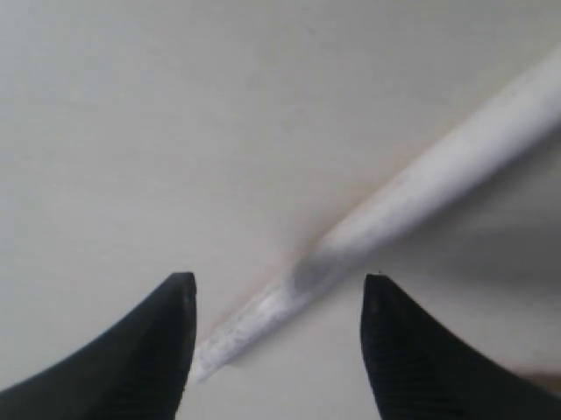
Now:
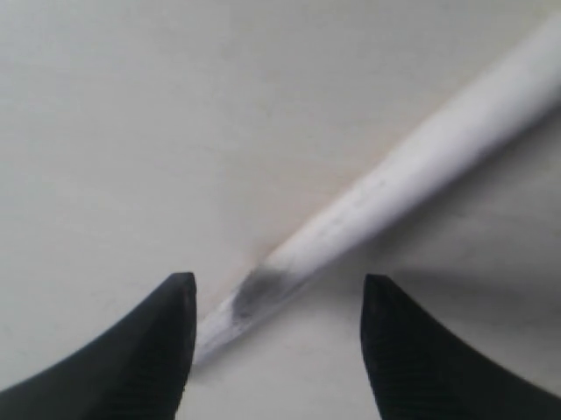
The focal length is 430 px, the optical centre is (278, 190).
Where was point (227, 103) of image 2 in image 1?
[260, 127]
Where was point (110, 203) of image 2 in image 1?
[154, 217]
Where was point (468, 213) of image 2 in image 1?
[481, 211]
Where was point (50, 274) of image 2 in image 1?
[97, 281]
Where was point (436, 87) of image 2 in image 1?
[450, 106]
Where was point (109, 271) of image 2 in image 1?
[152, 276]
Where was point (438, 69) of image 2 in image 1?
[451, 91]
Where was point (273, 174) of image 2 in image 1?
[302, 186]
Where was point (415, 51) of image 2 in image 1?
[430, 77]
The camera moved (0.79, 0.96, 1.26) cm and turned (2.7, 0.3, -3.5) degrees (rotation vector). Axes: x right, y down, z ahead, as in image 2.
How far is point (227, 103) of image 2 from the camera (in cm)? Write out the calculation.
Same point in image 1: (260, 127)
Lens distortion: small
Without the rotation = (260, 127) rotated by (-2.7, -0.3, 3.5) degrees = (261, 147)
Disparity in y = 147 - 103 = 44 px
Pixels from centre = 147 - 190 = -43 px
Depth = (focal length × move down - pixels from centre × move ahead) / disparity = (430 × 0.96 - (-43) × 1.26) / 44 = (412.8 - (-54.18)) / 44 = 466.98 / 44 = 10.6 cm
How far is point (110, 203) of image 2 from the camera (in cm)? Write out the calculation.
Same point in image 1: (154, 217)
Lens distortion: small
Without the rotation = (154, 217) rotated by (-2.7, -0.3, 3.5) degrees = (149, 230)
Disparity in x = 149 - 110 = 39 px
Pixels from centre = 149 - 278 = -129 px
Depth = (focal length × move right - pixels from centre × move ahead) / disparity = (430 × 0.79 - (-129) × 1.26) / 39 = (339.7 - (-162.54)) / 39 = 502.24 / 39 = 12.9 cm
